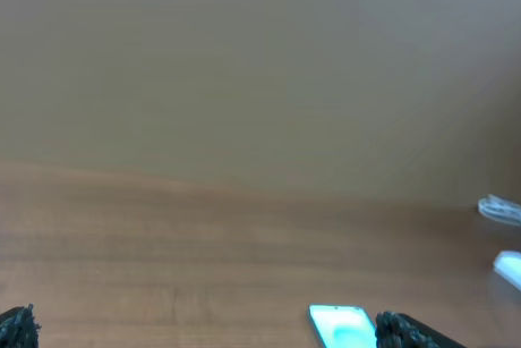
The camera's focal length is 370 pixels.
the phone at (343, 324) forward separation from the fingertips along the gripper's axis	221 mm.
the phone at (343, 324) lateral side relative to the gripper	Right.
